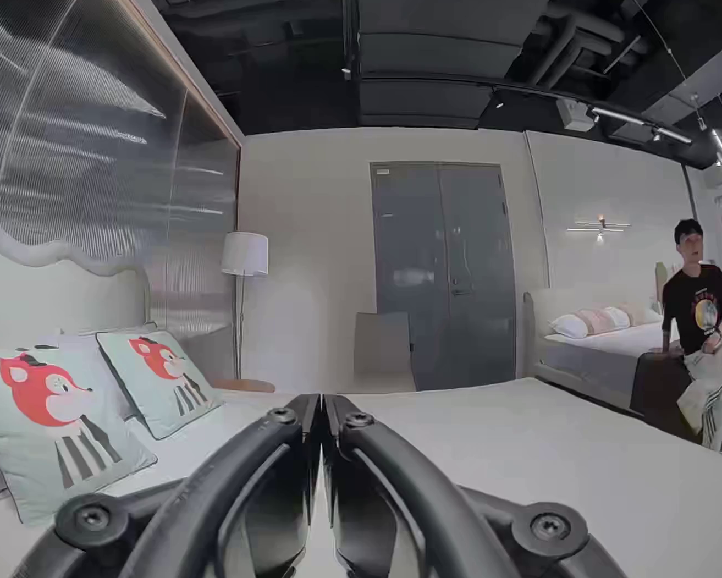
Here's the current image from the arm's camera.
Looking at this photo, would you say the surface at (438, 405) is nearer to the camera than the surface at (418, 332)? yep
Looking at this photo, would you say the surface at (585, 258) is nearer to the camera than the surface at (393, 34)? nope
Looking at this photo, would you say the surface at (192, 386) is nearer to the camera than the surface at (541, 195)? yep
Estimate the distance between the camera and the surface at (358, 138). 10 ft
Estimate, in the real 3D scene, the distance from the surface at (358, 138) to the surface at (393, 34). 4 ft
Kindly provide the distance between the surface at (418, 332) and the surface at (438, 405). 6 ft
